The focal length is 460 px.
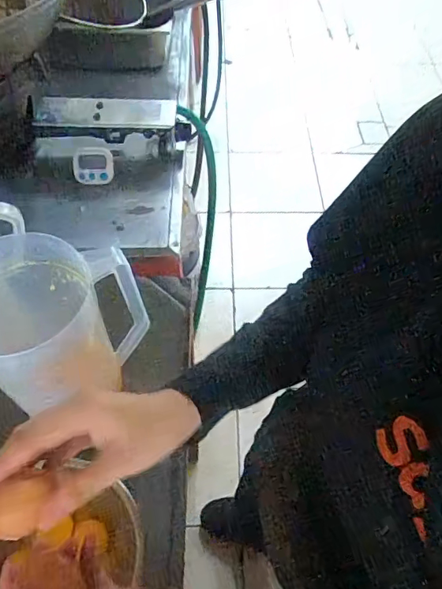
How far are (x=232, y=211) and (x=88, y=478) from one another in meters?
1.68

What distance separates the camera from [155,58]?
99.0 centimetres

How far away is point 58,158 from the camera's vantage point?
87.7 centimetres

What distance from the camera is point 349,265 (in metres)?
0.39

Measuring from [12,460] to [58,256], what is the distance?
21.7cm

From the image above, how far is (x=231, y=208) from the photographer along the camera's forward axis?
76.12 inches

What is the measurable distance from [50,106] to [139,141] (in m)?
0.16

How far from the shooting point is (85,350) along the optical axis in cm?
54.4

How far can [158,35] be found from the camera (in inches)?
38.05

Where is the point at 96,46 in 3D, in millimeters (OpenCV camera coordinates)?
(-250, -498, 936)

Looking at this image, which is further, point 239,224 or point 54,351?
point 239,224

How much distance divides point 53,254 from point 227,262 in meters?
1.33

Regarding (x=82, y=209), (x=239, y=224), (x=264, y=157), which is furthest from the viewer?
(x=264, y=157)

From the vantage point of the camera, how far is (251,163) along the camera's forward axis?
2.06 metres

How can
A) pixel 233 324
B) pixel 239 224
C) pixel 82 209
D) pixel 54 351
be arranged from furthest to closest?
1. pixel 239 224
2. pixel 233 324
3. pixel 82 209
4. pixel 54 351

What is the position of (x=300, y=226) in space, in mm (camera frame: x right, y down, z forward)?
(323, -275, 1893)

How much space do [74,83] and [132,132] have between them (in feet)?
0.79

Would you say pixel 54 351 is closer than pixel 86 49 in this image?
Yes

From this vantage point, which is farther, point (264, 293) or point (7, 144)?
point (264, 293)

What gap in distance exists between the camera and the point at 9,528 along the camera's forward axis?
293mm

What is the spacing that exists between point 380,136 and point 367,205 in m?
2.18

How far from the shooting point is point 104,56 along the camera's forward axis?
3.120 ft

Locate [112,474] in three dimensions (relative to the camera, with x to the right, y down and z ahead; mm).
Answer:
(-76, 127, 327)
